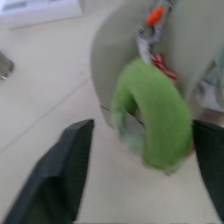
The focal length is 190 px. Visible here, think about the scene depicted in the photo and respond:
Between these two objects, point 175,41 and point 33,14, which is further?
point 33,14

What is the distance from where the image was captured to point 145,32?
10.6cm

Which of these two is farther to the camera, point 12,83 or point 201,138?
point 12,83

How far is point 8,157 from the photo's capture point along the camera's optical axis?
0.263 meters

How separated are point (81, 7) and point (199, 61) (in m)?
0.398

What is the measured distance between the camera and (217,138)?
75 millimetres

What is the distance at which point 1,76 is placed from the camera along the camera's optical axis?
1.168ft

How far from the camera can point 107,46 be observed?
0.128 metres

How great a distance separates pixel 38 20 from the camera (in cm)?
43.3

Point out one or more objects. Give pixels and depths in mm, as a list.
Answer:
- green plush keychain (155, 118): 85 mm

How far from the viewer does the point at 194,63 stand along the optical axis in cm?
9.8

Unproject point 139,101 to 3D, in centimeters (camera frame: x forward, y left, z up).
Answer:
(8.9, -1.3, 0.5)

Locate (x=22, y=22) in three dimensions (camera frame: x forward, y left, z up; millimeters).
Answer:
(436, 204, 205)

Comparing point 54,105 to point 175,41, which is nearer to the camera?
point 175,41

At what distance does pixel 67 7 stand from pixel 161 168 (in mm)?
425

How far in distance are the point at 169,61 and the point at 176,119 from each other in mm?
41

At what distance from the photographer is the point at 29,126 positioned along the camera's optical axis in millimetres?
285
